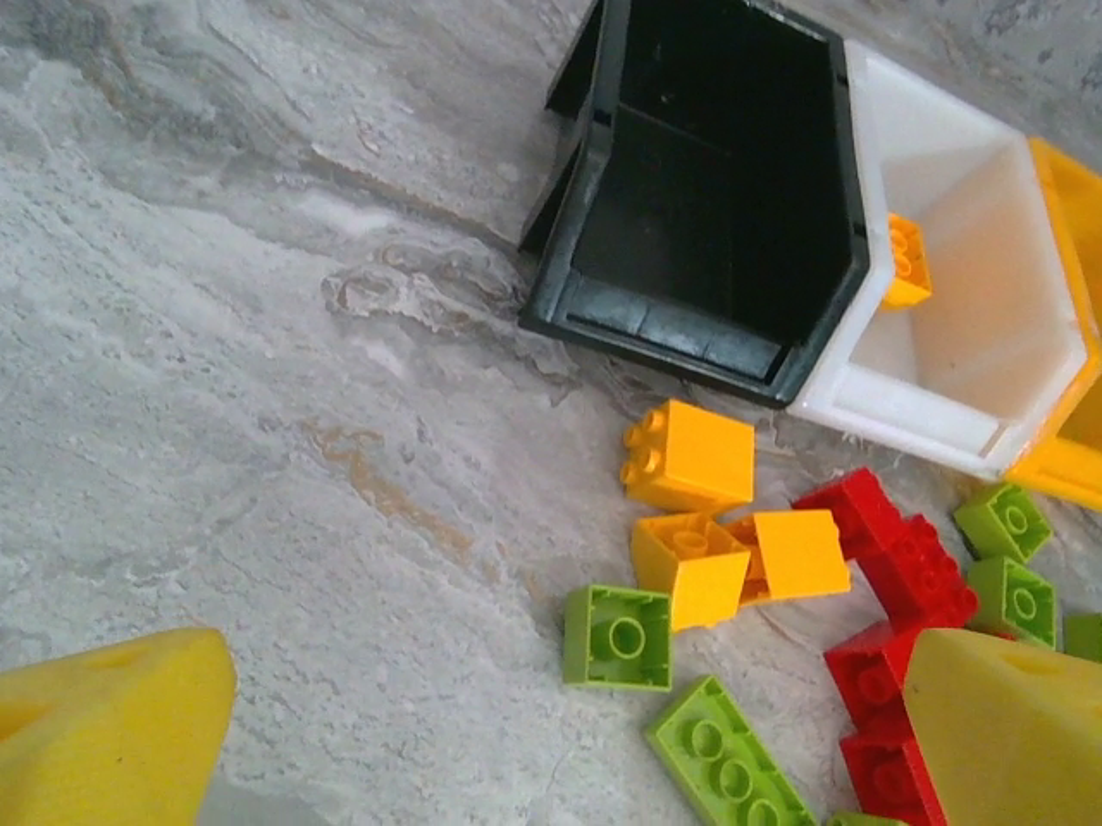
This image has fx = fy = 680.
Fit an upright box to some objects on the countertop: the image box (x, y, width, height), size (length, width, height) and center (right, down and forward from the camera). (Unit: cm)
1. green toy brick: [565, 585, 107, 107], [3.4, 3.2, 2.3], [2.0, 7.8, 23.1] cm

